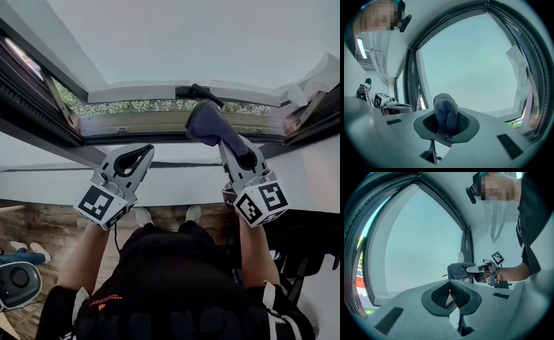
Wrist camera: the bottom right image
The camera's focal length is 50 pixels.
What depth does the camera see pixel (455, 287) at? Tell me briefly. The camera is separated from pixel (455, 287) by 3.3in.
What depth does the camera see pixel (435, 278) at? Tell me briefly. The camera is separated from pixel (435, 278) by 14.7in.
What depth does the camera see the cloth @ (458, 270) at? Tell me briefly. The camera is separated from the cloth @ (458, 270) by 8.7in.
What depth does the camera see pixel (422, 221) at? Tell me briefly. The camera is separated from pixel (422, 221) by 10.1in.
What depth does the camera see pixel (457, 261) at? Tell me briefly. The camera is separated from pixel (457, 261) by 24.1in.
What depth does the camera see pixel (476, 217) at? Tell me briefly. The camera is separated from pixel (476, 217) by 20.8in.
